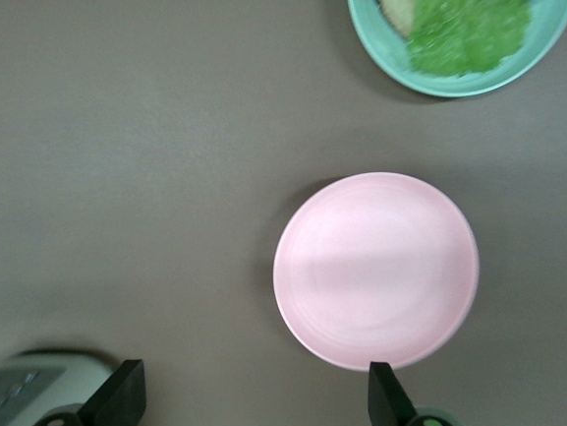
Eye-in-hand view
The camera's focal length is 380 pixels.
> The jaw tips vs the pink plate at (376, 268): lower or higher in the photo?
lower
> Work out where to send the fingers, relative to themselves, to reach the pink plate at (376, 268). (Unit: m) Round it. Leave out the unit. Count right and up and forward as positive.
[0.11, 0.01, 0.23]
